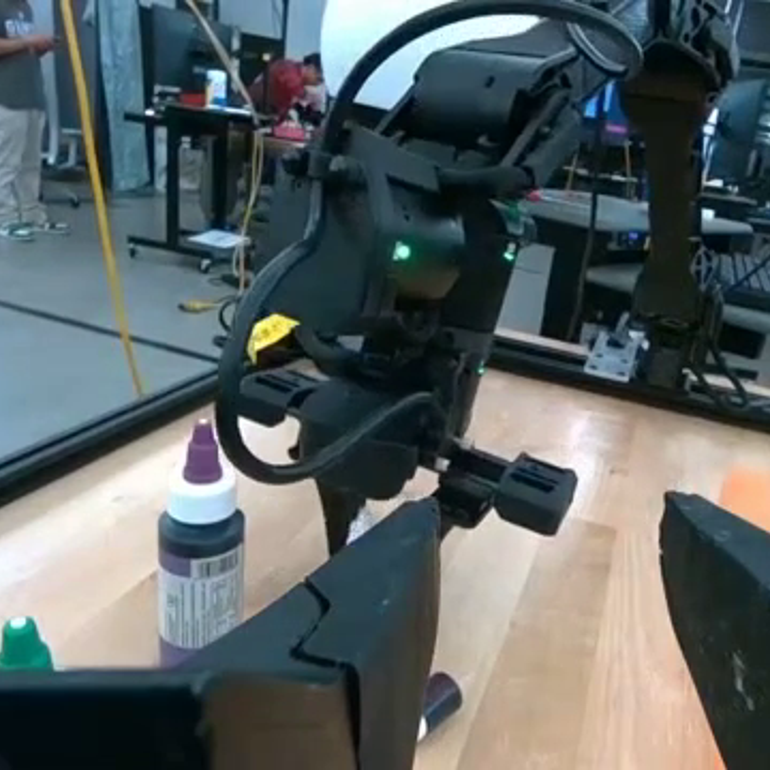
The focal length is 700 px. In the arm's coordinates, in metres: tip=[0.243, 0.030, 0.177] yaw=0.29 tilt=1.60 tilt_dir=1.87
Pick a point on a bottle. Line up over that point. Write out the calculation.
Bottle: pixel (202, 527)
Going straight down, the gripper lands: below the image
Offset right in the image ~ -0.107 m
Offset up in the image ~ 0.147 m
Image right, in the arm's axes = (cos(yaw), sin(yaw)) = (cos(0.29), sin(0.29)) = (0.958, 0.286)
Image up, in the arm's axes = (-sin(yaw), cos(yaw)) = (-0.286, 0.958)
Move = offset right * image right + offset up * image up = -0.107 * (0.958, 0.286) + 0.147 * (-0.286, 0.958) = (-0.145, 0.110) m
New position = tip + move = (0.243, 0.030) + (-0.145, 0.110) = (0.098, 0.140) m
Length of the move = sqrt((-0.145)**2 + 0.110**2) = 0.182 m
Already lined up (within 0.02 m)? 0.182 >= 0.02, so no
